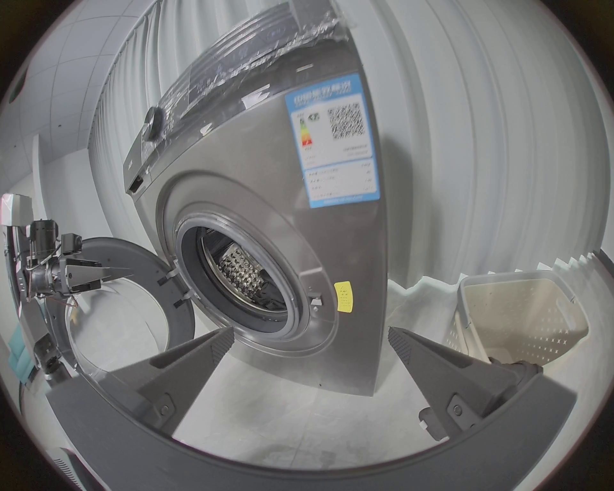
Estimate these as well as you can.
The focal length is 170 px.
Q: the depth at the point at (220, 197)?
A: approx. 20.9 centimetres
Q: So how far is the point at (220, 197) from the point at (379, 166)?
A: approx. 19.9 centimetres
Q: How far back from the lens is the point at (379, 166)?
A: approx. 12.6 centimetres
